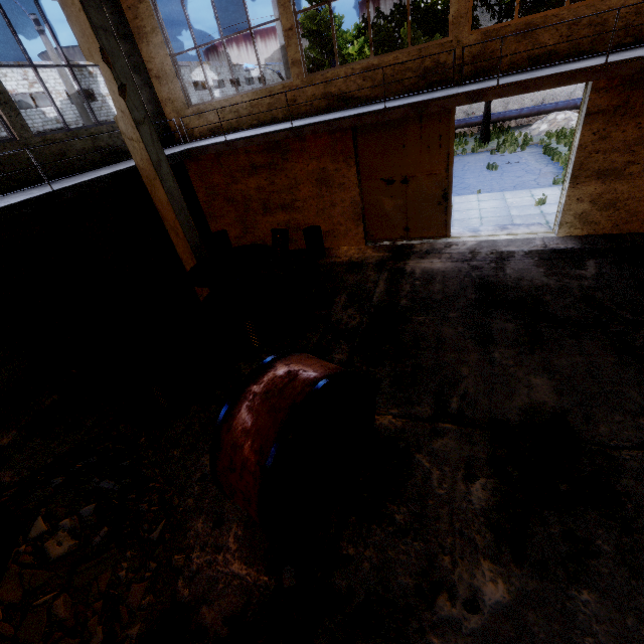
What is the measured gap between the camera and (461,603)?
3346mm

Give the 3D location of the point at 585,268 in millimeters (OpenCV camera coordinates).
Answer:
(6289, -1287, 7695)

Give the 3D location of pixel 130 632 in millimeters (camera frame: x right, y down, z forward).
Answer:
(-2181, 3532, 3664)

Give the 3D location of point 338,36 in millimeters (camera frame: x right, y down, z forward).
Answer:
(1092, -18757, 21172)

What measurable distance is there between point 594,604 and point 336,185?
33.9ft

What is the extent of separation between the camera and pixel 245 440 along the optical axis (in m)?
3.29

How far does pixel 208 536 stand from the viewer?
4.36m

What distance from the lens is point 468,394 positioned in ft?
17.7

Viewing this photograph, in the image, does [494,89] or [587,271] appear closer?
[494,89]

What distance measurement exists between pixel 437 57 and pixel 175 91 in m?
7.82

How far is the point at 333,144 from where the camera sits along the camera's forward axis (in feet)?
31.6

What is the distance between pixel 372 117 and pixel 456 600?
8055 mm

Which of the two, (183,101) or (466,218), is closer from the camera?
(183,101)

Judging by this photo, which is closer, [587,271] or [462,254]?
[587,271]

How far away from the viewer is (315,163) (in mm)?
10109

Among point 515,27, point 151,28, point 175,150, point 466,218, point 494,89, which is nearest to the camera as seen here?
point 494,89

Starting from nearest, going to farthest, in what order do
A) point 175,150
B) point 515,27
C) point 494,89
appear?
point 494,89 < point 515,27 < point 175,150

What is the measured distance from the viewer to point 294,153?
10.1 m

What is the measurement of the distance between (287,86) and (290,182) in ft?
8.54

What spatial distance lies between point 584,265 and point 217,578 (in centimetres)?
967

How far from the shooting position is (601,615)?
3.09 m

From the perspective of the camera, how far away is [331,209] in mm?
10852

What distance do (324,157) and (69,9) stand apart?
622 centimetres
